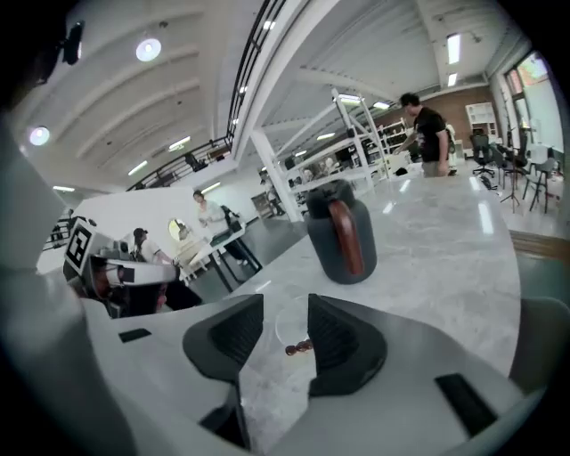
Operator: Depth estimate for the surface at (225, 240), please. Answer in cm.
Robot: ~138.1 cm
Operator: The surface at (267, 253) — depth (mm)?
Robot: ~2582 mm
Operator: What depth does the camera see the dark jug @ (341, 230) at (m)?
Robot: ~0.170 m
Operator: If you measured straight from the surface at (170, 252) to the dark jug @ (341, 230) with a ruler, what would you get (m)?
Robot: ~3.846 m
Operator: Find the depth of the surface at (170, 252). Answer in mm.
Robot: ~2660 mm
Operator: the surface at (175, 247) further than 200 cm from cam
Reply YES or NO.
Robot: YES
